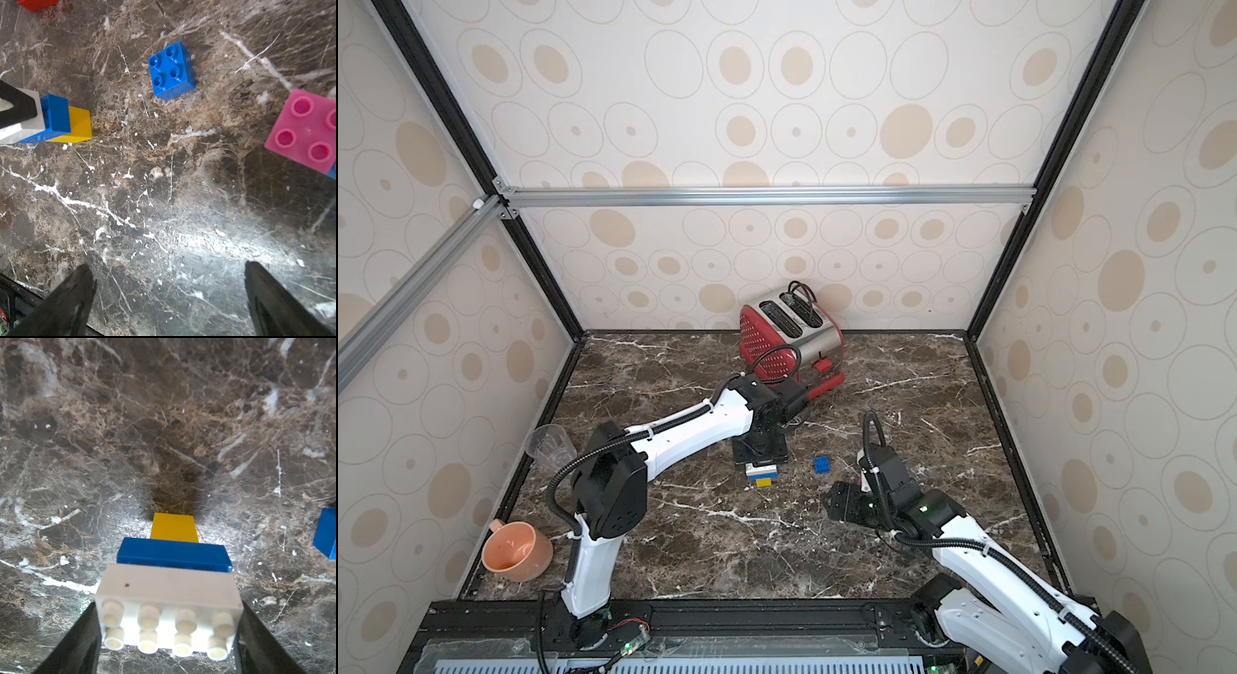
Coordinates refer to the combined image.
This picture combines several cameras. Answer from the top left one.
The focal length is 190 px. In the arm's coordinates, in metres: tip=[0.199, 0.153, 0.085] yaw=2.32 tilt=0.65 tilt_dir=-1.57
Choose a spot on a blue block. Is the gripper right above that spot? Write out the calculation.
Blue block: at (56, 119)
Going straight down, the gripper lands at: (214, 225)
Offset right in the image ≈ -0.132 m
Offset up in the image ≈ 0.084 m
Image right, in the arm's axes = (cos(yaw), sin(yaw)) = (cos(2.32), sin(2.32)) = (-0.681, 0.732)
Image up, in the arm's axes = (-sin(yaw), cos(yaw)) = (-0.732, -0.681)
Move = offset right · image right + offset up · image up = -0.132 · (-0.681, 0.732) + 0.084 · (-0.732, -0.681) = (0.028, -0.154) m
Target = tip + move = (0.199, 0.153) + (0.028, -0.154) = (0.227, -0.001) m
Distance to move = √(0.028² + (-0.154)²) = 0.157 m
Lined up (within 0.02 m)? 0.157 ≥ 0.02, so no
